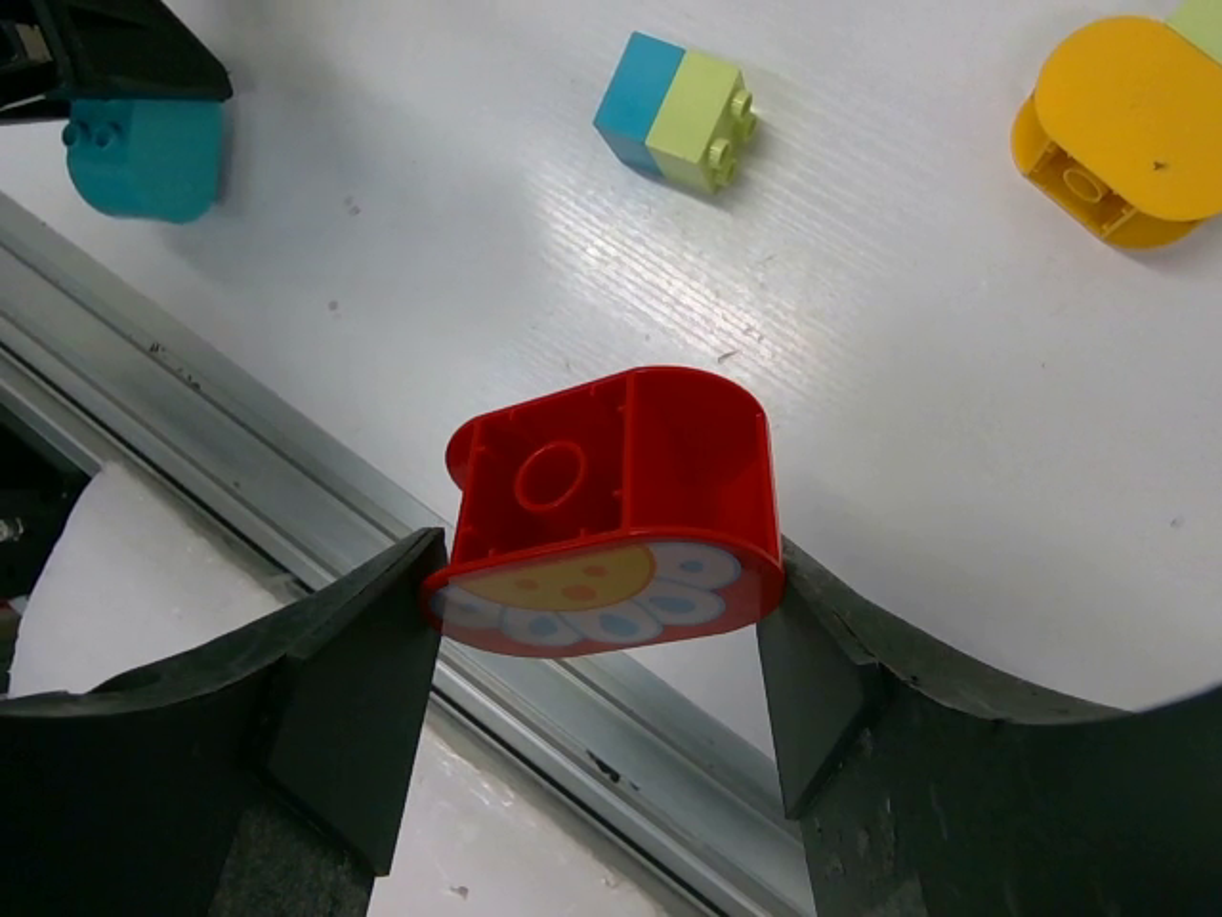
* **the teal-and-lime brick at (676,115) width (cm):** 4.9
* **the teal-and-lime brick at (676,115) vs the teal rounded lego at (146,157) closest:** teal-and-lime brick
